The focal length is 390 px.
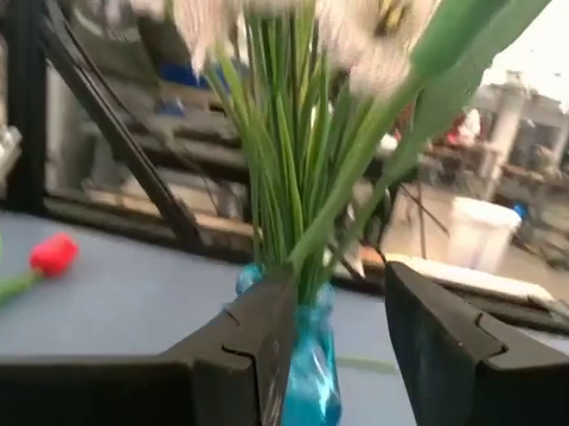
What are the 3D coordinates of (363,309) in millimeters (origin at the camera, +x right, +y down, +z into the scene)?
(91, 111, 435)

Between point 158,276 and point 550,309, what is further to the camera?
point 550,309

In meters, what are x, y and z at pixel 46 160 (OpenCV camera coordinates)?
(-0.300, -0.067, 0.497)

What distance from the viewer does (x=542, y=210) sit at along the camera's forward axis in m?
3.620

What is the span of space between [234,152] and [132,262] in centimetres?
48.1

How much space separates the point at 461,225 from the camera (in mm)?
2667

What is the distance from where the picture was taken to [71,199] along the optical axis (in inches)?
21.19

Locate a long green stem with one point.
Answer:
[364, 153]

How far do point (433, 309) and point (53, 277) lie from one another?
15.77 inches

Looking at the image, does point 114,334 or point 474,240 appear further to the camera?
point 474,240

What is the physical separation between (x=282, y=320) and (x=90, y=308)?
31.9 centimetres

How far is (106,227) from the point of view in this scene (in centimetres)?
49.3

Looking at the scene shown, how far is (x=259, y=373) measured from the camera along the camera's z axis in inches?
2.47

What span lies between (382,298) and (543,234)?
399.6 centimetres

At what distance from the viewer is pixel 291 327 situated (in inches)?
3.78

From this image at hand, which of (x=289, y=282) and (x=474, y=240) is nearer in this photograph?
(x=289, y=282)

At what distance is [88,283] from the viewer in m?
0.381

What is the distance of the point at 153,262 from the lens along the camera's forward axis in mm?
448
